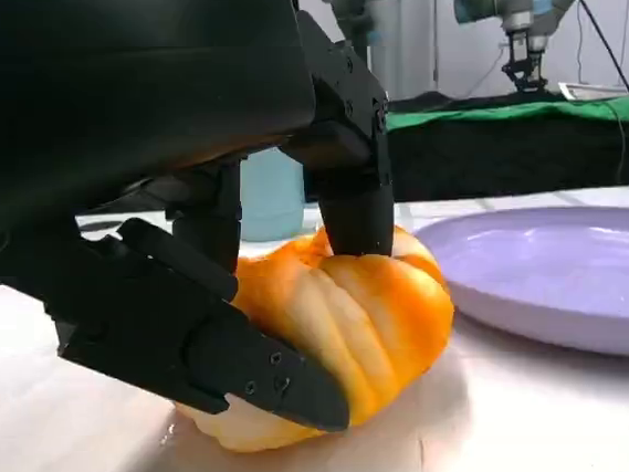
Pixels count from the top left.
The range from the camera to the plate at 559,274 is 25 centimetres.
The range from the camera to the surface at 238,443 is 13 centimetres.
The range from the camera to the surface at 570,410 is 14 centimetres.
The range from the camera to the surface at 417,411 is 15 centimetres.
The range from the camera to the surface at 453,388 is 16 centimetres.
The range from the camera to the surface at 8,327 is 26 centimetres.
